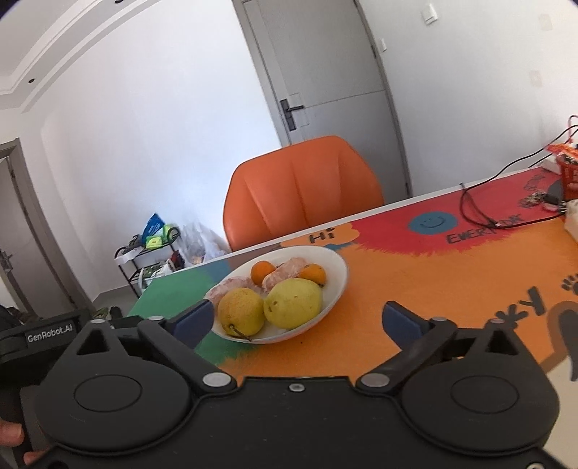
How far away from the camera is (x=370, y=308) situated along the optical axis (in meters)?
0.316

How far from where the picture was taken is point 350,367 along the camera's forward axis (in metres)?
0.248

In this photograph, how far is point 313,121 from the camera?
5.809ft

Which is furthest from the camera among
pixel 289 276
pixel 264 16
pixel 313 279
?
pixel 264 16

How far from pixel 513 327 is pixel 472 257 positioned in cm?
14.1

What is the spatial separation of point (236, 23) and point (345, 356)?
208.7 cm

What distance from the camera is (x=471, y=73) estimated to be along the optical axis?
2.486 ft

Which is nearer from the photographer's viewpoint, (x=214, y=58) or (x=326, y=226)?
(x=326, y=226)

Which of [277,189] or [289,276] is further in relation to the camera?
[277,189]

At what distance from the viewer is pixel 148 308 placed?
0.484 m

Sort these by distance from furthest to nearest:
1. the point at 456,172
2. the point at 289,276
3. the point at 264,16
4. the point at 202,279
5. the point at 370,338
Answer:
1. the point at 264,16
2. the point at 456,172
3. the point at 202,279
4. the point at 289,276
5. the point at 370,338

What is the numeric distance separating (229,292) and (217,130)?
1731 mm

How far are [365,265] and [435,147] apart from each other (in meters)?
1.310

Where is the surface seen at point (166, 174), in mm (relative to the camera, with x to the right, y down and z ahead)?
(-1008, -490, 1869)

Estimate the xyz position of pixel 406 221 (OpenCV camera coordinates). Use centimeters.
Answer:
(21.0, -3.2, 48.6)

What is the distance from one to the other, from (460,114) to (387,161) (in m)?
0.933

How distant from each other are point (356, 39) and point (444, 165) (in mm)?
1116

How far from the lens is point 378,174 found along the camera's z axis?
195.2cm

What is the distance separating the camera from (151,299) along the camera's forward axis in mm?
513

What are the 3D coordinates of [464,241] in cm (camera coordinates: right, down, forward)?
(26.3, 0.5, 36.5)

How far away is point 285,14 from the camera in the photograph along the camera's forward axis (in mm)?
1422

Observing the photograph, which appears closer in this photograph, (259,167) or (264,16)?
(259,167)

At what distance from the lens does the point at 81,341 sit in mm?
61
